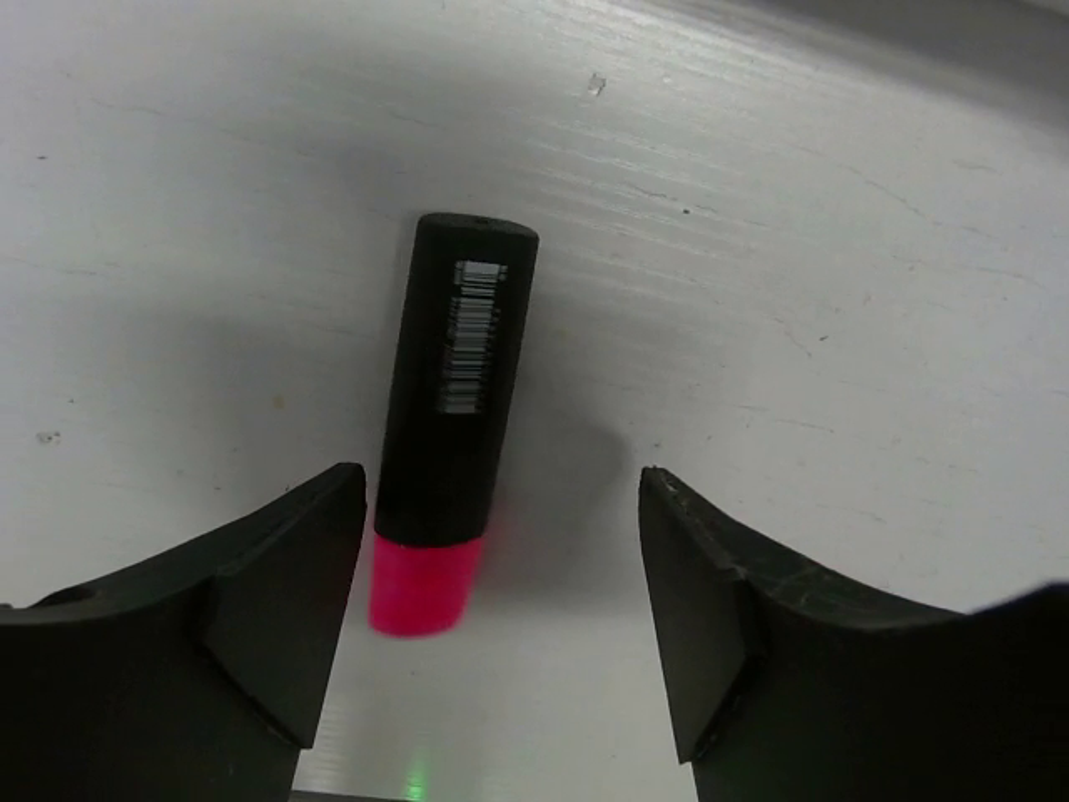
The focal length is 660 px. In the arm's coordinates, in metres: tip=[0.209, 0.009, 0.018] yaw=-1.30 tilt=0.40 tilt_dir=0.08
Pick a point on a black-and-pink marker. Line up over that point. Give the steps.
Black-and-pink marker: pixel (473, 263)
Going straight down, the gripper lands at: (498, 481)
Offset right in the picture ≈ -0.003 m
Offset up in the picture ≈ 0.052 m
Picture right, in the arm's axes = (cos(yaw), sin(yaw)) = (cos(-1.30), sin(-1.30)) = (0.267, -0.964)
Picture up, in the arm's axes = (-sin(yaw), cos(yaw)) = (0.964, 0.267)
Move = offset right × picture right + offset up × picture up = -0.003 × (0.267, -0.964) + 0.052 × (0.964, 0.267) = (0.049, 0.017) m
Target = tip + move = (0.209, 0.009) + (0.049, 0.017) = (0.258, 0.026) m
Length of the move = √(0.049² + 0.017²) = 0.052 m
Lined up before the move (within 0.02 m)? 0.052 ≥ 0.02, so no
